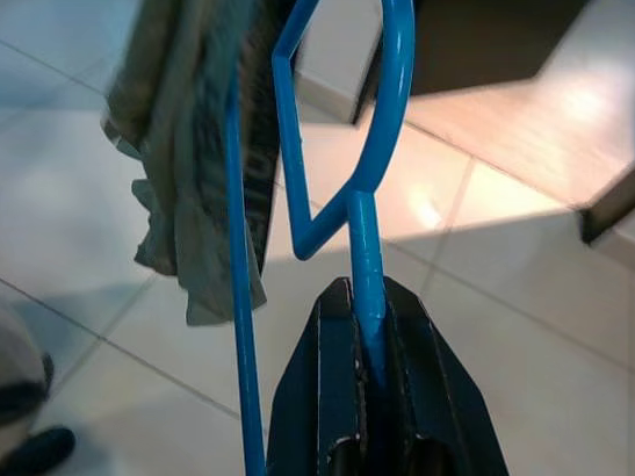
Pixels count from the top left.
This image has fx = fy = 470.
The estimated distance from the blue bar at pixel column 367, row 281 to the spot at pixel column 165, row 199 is 19 cm.
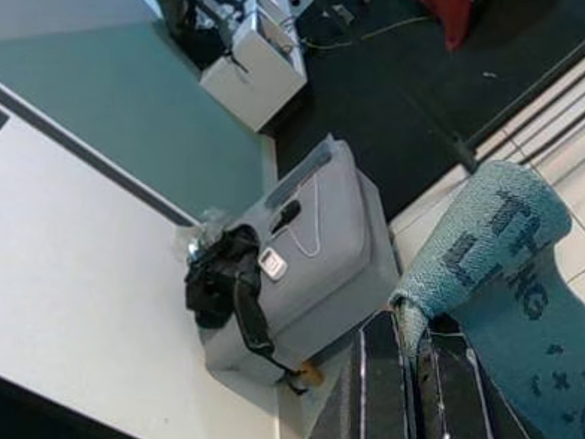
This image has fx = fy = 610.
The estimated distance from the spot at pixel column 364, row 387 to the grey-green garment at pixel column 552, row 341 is 6 cm.
